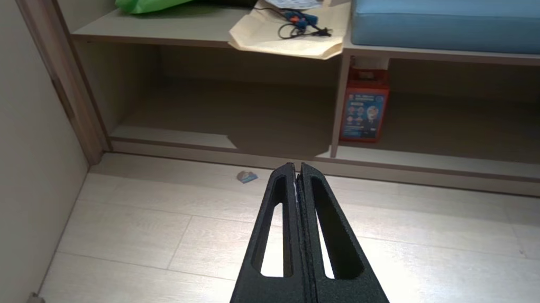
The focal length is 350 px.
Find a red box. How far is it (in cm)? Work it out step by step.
Pixel: (367, 93)
Edge pixels: (360, 140), (370, 69)
Span in the image = sqrt((370 - 360)^2 + (140 - 69)^2) = 72 px
Real span ≈ 23.1 cm
Distance = focal length * real span / span in the image = 350 * 23.1 / 72 = 112.3 cm
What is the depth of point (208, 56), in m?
1.46
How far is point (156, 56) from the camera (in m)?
1.48
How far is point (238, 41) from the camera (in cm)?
86.2
